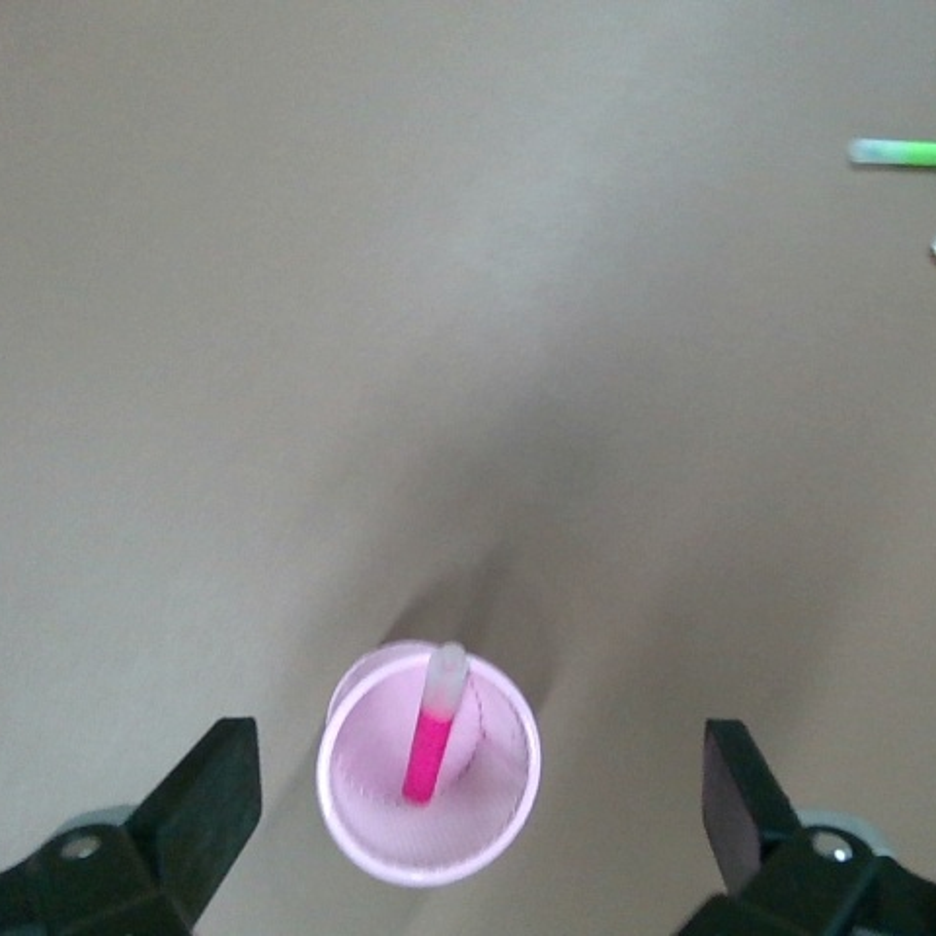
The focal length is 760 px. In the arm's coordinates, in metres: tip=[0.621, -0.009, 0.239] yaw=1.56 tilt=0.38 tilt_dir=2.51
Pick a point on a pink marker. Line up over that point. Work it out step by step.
Pink marker: pixel (449, 663)
Where the gripper would land: (420, 707)
Gap right in the image ~ 0.010 m
Gap up in the image ~ 0.018 m
Image right, in the arm's axes = (cos(yaw), sin(yaw)) = (cos(1.56), sin(1.56)) = (0.011, 1.000)
Image up, in the arm's axes = (-sin(yaw), cos(yaw)) = (-1.000, 0.011)
Move = gap right * image right + gap up * image up = 0.010 * (0.011, 1.000) + 0.018 * (-1.000, 0.011) = (-0.018, 0.010) m
New position = tip + move = (0.621, -0.009) + (-0.018, 0.010) = (0.603, 0.001) m
Distance to move = sqrt((-0.018)**2 + 0.010**2) = 0.021 m
Already lined up (within 0.02 m)? 0.021 >= 0.02, so no
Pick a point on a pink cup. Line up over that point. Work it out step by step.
Pink cup: pixel (414, 847)
Where the gripper would land: (420, 707)
Gap right in the image ~ 0.000 m
Gap up in the image ~ -0.058 m
Image right, in the arm's axes = (cos(yaw), sin(yaw)) = (cos(1.56), sin(1.56)) = (0.011, 1.000)
Image up, in the arm's axes = (-sin(yaw), cos(yaw)) = (-1.000, 0.011)
Move = gap right * image right + gap up * image up = 0.000 * (0.011, 1.000) + (-0.058) * (-1.000, 0.011) = (0.058, -0.001) m
New position = tip + move = (0.621, -0.009) + (0.058, -0.001) = (0.679, -0.010) m
Distance to move = sqrt(0.058**2 + (-0.001)**2) = 0.058 m
Already lined up (within 0.02 m)? 0.058 >= 0.02, so no
